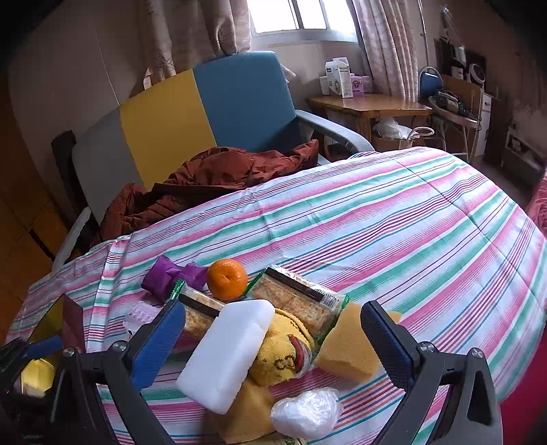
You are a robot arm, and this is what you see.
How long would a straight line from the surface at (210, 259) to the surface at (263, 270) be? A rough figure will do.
9 centimeters
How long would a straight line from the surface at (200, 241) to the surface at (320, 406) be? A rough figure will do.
30 centimeters
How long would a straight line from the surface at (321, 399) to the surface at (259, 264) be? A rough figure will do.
19 centimeters
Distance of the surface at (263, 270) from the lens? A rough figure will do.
27 centimeters
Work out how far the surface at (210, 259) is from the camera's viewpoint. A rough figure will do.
30 centimeters
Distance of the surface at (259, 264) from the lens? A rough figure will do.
28 centimeters
